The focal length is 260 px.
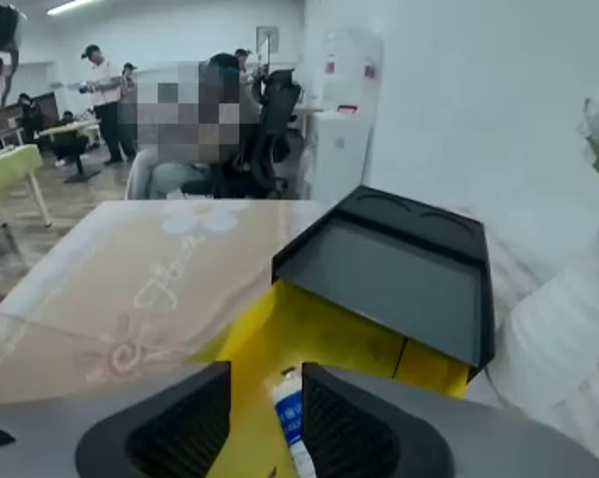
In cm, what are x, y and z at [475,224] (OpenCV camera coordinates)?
(26.3, -2.1, 35.1)

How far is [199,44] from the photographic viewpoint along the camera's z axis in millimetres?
3773

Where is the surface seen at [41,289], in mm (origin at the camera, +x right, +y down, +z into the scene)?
(-359, 73, 252)

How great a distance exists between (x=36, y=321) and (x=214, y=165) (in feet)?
4.090

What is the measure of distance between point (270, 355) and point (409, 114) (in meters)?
1.066

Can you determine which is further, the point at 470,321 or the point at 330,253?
the point at 330,253

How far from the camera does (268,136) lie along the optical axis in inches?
62.34

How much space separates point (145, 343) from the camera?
22.6 cm

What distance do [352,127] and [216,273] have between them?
1.260m

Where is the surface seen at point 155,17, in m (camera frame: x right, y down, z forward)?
(-2.492, -4.107, 3.346)

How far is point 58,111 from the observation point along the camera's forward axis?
151.60 inches

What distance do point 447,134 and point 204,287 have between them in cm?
83.0

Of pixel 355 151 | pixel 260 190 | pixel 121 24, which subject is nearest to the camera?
pixel 355 151

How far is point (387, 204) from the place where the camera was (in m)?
0.384

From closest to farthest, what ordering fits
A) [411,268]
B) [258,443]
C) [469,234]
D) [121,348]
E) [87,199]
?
[258,443]
[121,348]
[411,268]
[469,234]
[87,199]

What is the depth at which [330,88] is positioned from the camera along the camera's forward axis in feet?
4.273

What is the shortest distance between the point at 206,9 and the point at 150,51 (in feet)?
4.314

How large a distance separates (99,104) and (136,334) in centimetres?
382.3

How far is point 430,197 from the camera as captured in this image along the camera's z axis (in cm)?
85.6

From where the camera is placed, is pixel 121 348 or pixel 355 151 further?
pixel 355 151

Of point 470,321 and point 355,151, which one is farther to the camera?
point 355,151

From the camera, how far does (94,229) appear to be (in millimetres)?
388

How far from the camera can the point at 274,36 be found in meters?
3.872
